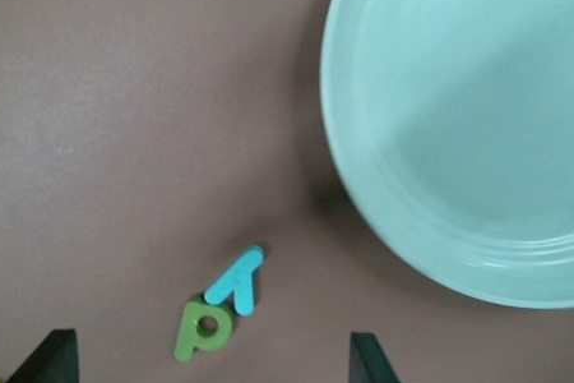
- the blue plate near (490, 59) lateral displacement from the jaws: 0.113 metres right
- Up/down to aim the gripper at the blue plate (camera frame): up
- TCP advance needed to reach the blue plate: 0.056 metres
